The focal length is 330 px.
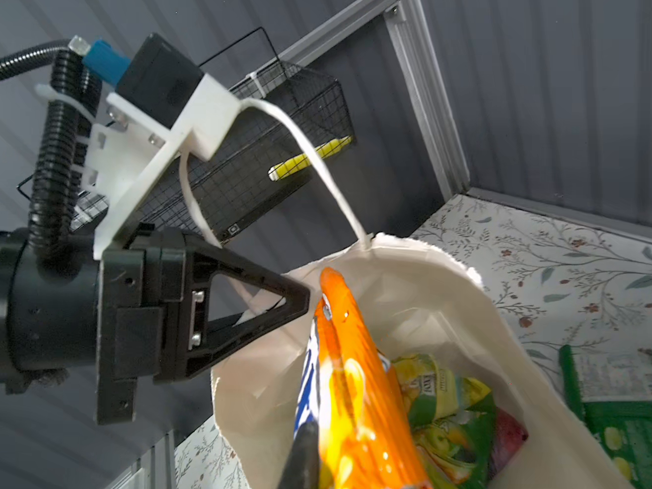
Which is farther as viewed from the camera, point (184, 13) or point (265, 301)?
point (184, 13)

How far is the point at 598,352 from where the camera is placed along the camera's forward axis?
0.364 metres

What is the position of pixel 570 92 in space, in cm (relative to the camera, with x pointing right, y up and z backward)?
(32.6, 19.0, -44.1)

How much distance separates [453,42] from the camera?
1.789 feet

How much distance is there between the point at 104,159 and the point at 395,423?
15.5cm

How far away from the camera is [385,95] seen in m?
0.608

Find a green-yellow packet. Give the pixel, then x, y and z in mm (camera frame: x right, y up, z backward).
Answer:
(444, 407), at (106, -137, -294)

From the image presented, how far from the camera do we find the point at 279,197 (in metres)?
0.416

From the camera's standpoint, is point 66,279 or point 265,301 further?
point 265,301

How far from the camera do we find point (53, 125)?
0.443 ft

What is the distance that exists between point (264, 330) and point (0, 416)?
562 millimetres

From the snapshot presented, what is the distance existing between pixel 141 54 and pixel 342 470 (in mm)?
167

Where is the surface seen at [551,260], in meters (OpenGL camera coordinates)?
(0.325, -0.023, -0.473)

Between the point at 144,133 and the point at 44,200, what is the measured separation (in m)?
0.047

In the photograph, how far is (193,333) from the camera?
0.164 metres

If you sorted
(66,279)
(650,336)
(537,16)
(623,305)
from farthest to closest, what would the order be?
(537,16) → (623,305) → (650,336) → (66,279)

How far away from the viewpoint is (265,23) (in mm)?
489

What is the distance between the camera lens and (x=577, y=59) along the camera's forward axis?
409mm
